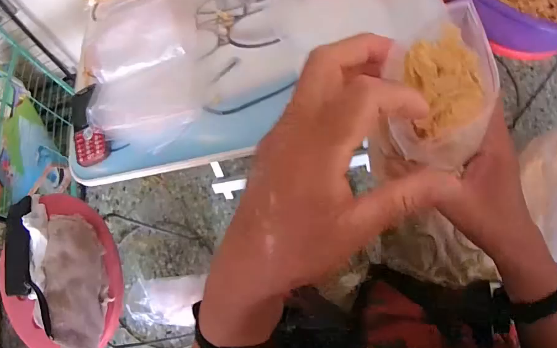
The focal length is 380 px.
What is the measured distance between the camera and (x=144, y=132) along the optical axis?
1.575 feet

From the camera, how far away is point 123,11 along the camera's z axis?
49.7cm

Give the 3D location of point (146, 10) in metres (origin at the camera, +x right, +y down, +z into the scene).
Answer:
(-0.196, -0.234, 0.498)

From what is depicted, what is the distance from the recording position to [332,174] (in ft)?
0.58

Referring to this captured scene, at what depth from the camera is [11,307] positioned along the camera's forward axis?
57.5cm

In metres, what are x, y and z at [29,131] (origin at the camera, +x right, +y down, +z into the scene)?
(-0.847, -0.109, 1.089)

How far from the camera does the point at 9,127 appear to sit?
115.6 cm

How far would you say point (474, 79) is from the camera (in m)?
0.21

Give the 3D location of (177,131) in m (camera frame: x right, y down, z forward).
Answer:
(-0.131, -0.053, 0.481)

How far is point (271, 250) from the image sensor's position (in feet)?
0.62

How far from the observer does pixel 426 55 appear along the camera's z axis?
0.21 meters

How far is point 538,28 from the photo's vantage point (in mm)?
453
